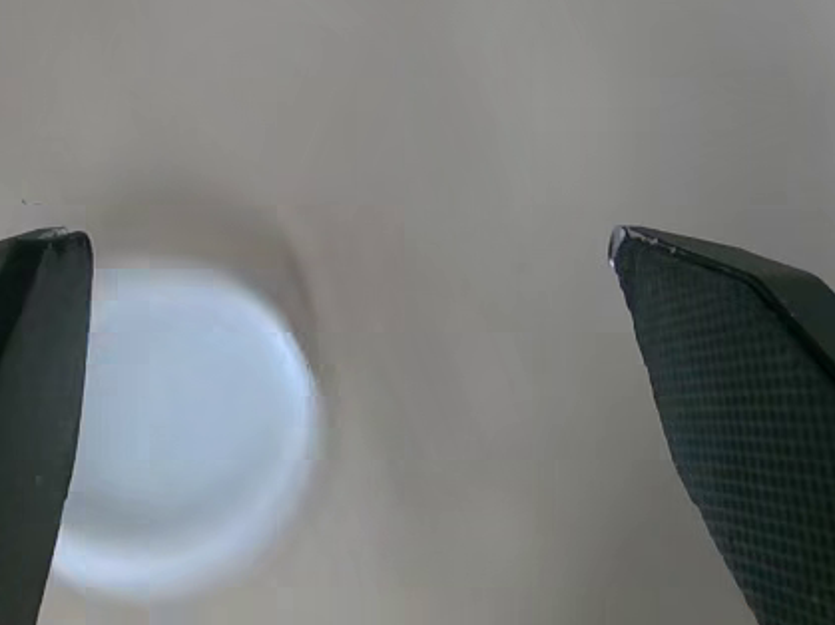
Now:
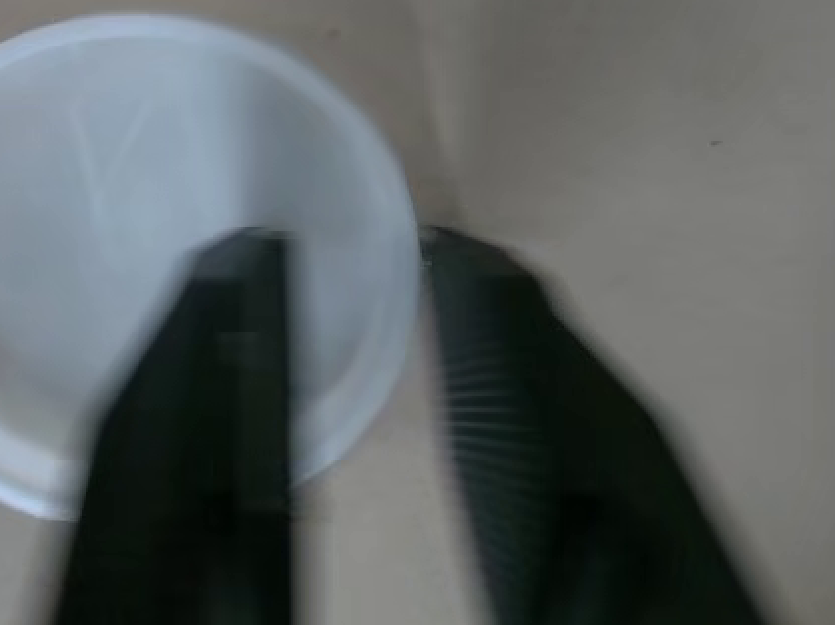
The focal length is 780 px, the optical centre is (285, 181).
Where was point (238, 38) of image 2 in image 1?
[235, 290]
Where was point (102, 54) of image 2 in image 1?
[162, 305]
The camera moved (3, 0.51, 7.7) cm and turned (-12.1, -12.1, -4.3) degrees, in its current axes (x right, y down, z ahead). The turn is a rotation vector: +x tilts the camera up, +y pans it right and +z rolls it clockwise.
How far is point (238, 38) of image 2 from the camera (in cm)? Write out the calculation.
In image 1: (235, 290)
Lens distortion: small
Without the rotation = (235, 290) rotated by (12.1, 12.1, 4.3) degrees = (399, 126)
Parallax in x = 399 - 238 = 161 px
Pixels from centre = 399 - 285 = 114 px
Depth = (focal length * move right - pixels from centre * move ahead) / parallax = (780 * 3 - 114 * 7.7) / 161 = (2340 - 877.8) / 161 = 1462.2 / 161 = 9.1 cm
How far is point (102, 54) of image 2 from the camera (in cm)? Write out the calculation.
In image 1: (162, 305)
Lens distortion: small
Without the rotation = (162, 305) rotated by (12.1, 12.1, 4.3) degrees = (326, 135)
Parallax in x = 326 - 102 = 224 px
Pixels from centre = 326 - 285 = 41 px
Depth = (focal length * move right - pixels from centre * move ahead) / parallax = (780 * 3 - 41 * 7.7) / 224 = (2340 - 315.7) / 224 = 2024.3 / 224 = 9.0 cm
